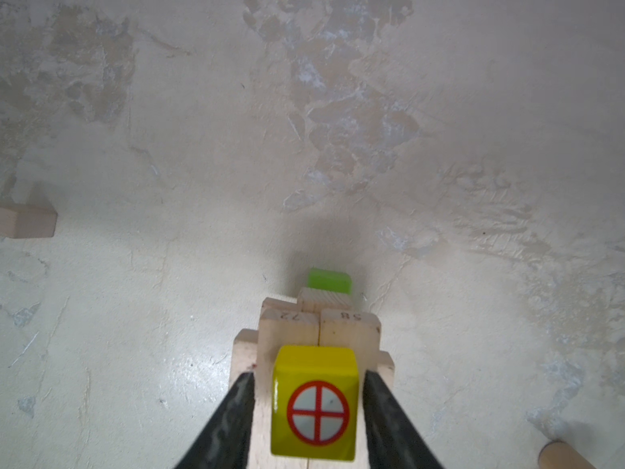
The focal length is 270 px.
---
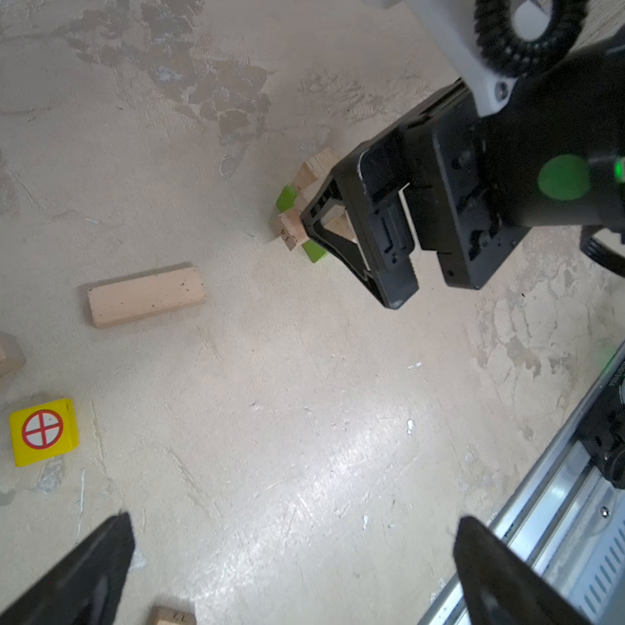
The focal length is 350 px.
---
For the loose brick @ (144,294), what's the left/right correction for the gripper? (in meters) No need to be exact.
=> 0.10 to the left
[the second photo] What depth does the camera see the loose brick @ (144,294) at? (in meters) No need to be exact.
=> 0.25
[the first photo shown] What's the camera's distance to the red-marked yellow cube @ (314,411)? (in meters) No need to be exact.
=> 0.09
